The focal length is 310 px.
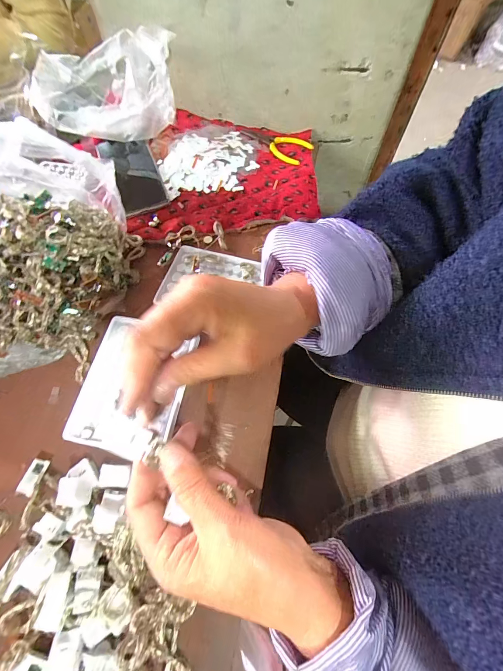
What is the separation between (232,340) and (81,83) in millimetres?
588

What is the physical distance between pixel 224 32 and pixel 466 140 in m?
0.379

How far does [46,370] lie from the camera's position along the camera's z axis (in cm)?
33.6

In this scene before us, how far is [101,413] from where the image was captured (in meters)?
0.297

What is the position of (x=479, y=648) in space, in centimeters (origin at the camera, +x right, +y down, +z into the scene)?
(11.1, 15.3, 15.2)

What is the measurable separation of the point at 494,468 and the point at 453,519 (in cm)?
4.2

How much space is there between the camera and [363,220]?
27.9 centimetres

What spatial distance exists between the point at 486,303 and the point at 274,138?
0.456m

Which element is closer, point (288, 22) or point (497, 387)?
point (497, 387)

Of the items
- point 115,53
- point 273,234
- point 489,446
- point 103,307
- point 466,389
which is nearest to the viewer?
point 489,446

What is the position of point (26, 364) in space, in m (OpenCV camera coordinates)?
(-0.245, 0.031, 0.339)

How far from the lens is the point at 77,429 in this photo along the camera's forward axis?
0.948 ft

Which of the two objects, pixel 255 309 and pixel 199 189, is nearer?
pixel 255 309

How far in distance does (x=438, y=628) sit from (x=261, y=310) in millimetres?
208

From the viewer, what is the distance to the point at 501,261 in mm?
187

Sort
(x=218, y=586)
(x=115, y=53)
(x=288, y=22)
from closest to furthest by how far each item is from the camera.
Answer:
(x=218, y=586) → (x=288, y=22) → (x=115, y=53)

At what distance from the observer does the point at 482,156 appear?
245 millimetres

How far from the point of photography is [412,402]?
28.3 centimetres

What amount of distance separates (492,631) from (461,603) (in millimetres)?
16

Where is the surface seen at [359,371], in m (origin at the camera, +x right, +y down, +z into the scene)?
(0.110, 0.037, 0.315)

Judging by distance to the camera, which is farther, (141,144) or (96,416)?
(141,144)

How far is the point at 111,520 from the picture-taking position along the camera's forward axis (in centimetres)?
24.3

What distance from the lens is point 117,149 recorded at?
493 mm
